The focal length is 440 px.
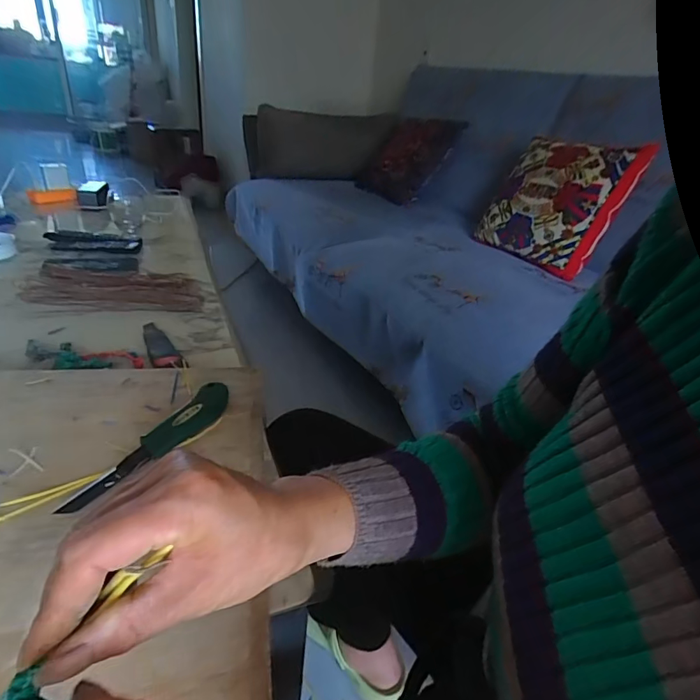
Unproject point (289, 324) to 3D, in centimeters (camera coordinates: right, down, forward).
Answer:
(-18.1, -7.5, 131.8)

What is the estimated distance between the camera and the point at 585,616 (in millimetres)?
188

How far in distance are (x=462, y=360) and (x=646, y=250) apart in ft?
2.016

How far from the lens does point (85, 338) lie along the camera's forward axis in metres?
0.682

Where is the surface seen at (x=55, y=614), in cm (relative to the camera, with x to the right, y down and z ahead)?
(-10.2, 9.1, 15.3)

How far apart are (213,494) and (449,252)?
1167mm

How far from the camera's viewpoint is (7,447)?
0.423 m

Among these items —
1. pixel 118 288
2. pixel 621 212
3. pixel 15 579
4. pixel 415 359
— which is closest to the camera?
pixel 15 579

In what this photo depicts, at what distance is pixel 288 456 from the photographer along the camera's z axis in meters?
0.527

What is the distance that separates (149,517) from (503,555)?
187 millimetres

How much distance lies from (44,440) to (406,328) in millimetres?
647

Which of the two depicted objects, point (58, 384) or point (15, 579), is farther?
point (58, 384)

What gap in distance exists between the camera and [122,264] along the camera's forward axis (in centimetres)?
90.1

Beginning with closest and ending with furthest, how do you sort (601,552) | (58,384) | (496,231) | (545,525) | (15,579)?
(601,552)
(545,525)
(15,579)
(58,384)
(496,231)

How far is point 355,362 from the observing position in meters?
1.212

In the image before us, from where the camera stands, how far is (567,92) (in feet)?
4.732

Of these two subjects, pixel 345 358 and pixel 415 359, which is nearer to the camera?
pixel 415 359

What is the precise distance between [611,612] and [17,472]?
46.2 cm

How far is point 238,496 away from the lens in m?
0.191

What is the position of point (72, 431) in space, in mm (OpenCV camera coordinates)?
(-283, 83, 452)

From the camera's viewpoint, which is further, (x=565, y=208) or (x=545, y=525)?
(x=565, y=208)

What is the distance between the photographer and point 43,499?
1.240 feet

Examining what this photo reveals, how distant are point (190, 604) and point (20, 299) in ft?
2.396
